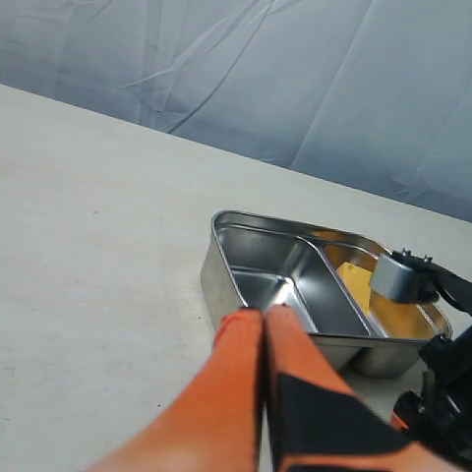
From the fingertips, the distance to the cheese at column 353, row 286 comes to 38.5 cm.
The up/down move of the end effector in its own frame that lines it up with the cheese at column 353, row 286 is 16.9 cm down.
